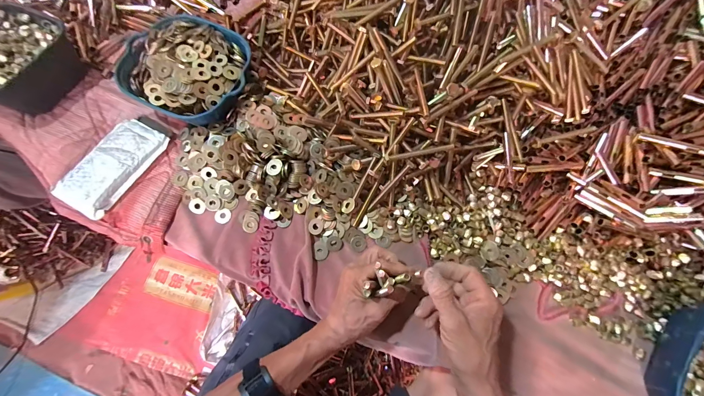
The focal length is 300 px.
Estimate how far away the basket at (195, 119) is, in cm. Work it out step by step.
Edges: (128, 39), (242, 92)
Actual span ~ 21.1 cm
Span in the image = sqrt((242 - 128)**2 + (92 - 39)**2) = 126 px
Depth = focal length * actual span / span in the image = 300 * 21.1 / 126 = 50.2 cm
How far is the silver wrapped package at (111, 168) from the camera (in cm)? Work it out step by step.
Edges: (154, 121), (72, 208)
Actual span ~ 19.1 cm
Span in the image = sqrt((154 - 72)**2 + (208 - 121)**2) = 120 px
Depth = focal length * actual span / span in the image = 300 * 19.1 / 120 = 47.8 cm
